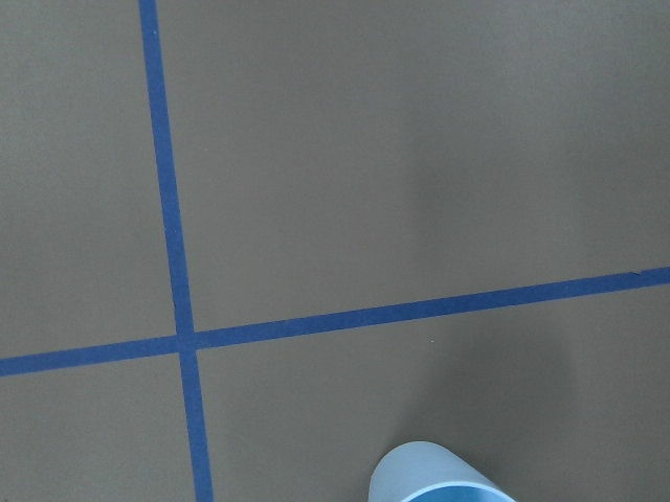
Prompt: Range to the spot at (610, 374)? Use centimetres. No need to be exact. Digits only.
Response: 29

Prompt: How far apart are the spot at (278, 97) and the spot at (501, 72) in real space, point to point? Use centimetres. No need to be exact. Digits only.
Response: 14

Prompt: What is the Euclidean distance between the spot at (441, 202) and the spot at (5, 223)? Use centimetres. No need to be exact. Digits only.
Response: 26

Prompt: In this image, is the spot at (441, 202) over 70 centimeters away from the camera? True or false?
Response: False.

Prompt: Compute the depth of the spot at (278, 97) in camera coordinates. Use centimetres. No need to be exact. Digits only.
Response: 29

